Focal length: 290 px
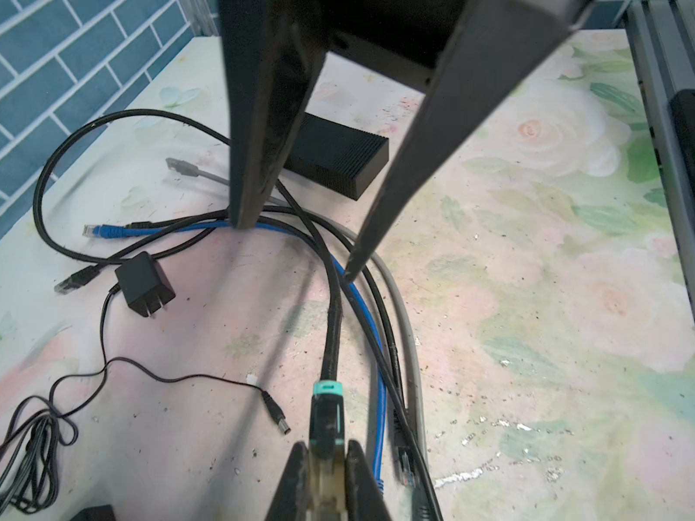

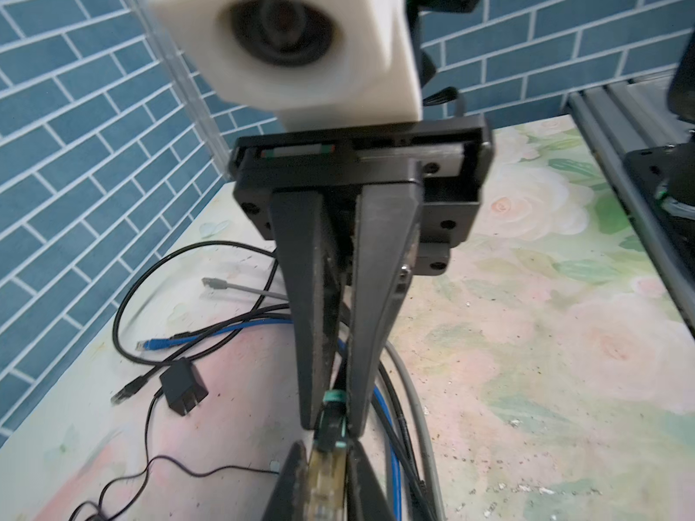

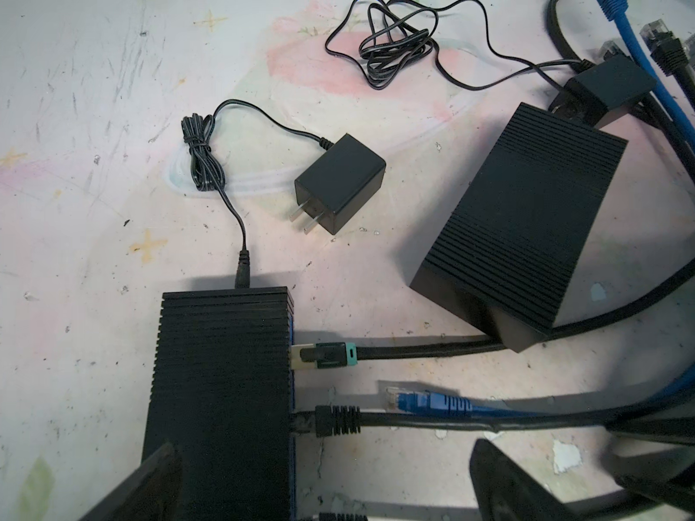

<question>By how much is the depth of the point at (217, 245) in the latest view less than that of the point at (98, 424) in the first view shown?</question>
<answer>0.030 meters</answer>
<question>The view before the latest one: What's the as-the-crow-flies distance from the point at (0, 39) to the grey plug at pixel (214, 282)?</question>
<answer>roughly 0.419 meters</answer>
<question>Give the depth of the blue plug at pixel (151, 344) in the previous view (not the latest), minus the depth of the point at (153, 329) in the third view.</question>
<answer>0.201 meters</answer>
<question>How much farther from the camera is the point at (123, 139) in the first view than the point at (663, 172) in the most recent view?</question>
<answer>0.198 meters</answer>
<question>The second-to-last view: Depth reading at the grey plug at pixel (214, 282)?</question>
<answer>roughly 0.440 meters</answer>
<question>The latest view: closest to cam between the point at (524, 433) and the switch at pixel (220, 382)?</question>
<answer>the switch at pixel (220, 382)</answer>
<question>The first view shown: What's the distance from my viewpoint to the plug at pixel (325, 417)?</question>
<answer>roughly 0.093 meters</answer>
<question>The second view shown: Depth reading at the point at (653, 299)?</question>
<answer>roughly 0.267 meters</answer>
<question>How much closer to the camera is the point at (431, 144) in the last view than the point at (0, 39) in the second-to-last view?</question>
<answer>0.154 meters</answer>
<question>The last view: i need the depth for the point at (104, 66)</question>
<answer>roughly 0.249 meters</answer>
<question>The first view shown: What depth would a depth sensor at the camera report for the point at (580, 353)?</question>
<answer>roughly 0.225 meters</answer>
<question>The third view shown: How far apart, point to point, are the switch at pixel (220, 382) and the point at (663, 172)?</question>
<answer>roughly 0.326 meters</answer>
